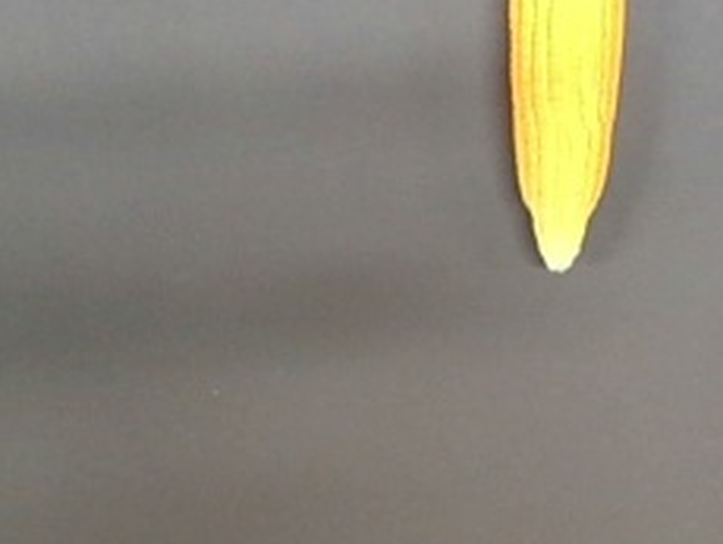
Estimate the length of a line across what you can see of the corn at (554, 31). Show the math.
True size ≈ 4.9 cm
Edge pixels: (510, 31), (623, 31)
Size in pixels = 623 - 510 = 113 px
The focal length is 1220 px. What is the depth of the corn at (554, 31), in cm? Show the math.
Distance from the camera = focal length * true size / size in pixels = 1220 * 4.9 / 113 = 52.9 cm
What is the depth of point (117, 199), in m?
0.58
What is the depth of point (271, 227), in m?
0.58
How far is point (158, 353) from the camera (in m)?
0.60
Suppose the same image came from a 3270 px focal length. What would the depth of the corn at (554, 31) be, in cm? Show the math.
Distance from the camera = focal length * true size / size in pixels = 3270 * 4.9 / 113 = 141.8 cm
